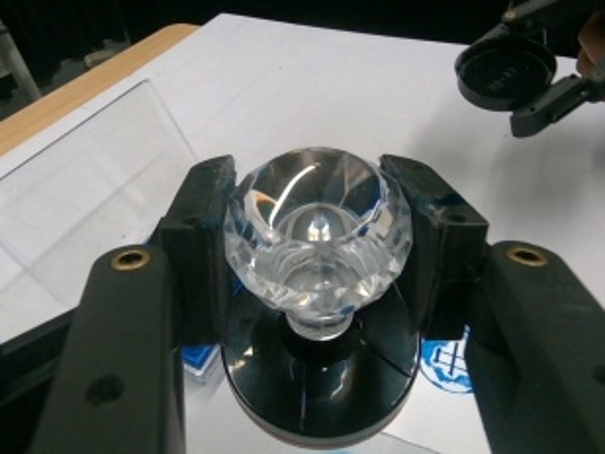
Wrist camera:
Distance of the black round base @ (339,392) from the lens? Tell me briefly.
It's about 0.109 meters away.
